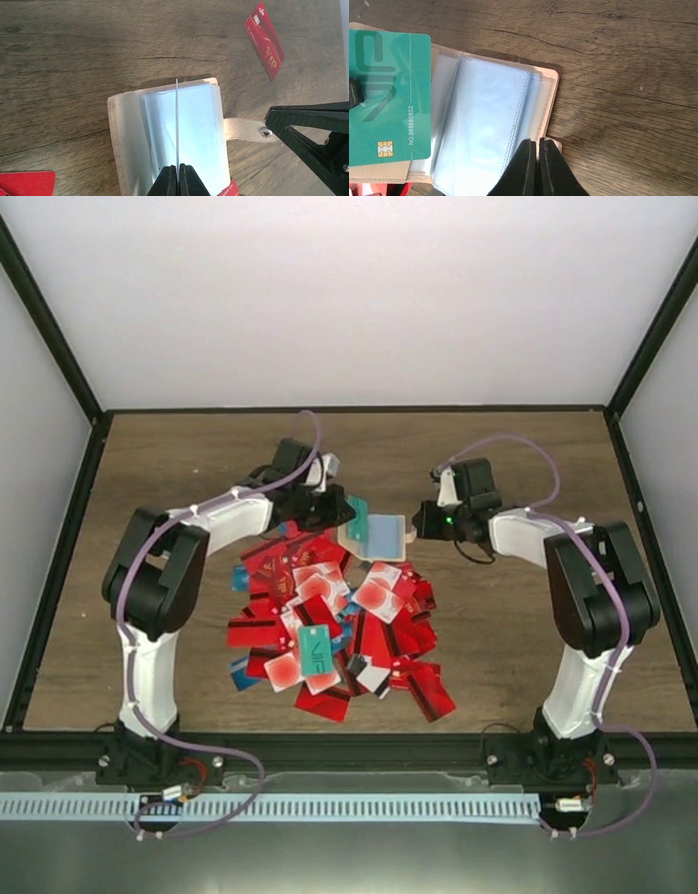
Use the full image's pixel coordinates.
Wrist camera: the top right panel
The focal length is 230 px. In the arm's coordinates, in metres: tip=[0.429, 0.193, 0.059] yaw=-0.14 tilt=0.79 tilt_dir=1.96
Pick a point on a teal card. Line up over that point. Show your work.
Teal card: pixel (390, 107)
Going straight down, the gripper lands at: (569, 145)
Gap right in the image: about -0.100 m
Gap up in the image: about 0.021 m
Image right, in the arm's axes = (cos(yaw), sin(yaw)) = (cos(-0.14), sin(-0.14)) = (0.990, -0.140)
Image up, in the arm's axes = (-sin(yaw), cos(yaw)) = (0.140, 0.990)
Move = gap right * image right + gap up * image up = -0.100 * (0.990, -0.140) + 0.021 * (0.140, 0.990) = (-0.096, 0.035) m
New position = tip + move = (0.429, 0.193) + (-0.096, 0.035) = (0.333, 0.228) m
Distance to move = sqrt((-0.096)^2 + 0.035^2) = 0.102 m
Lined up already (within 0.02 m)? 0.102 >= 0.02, so no
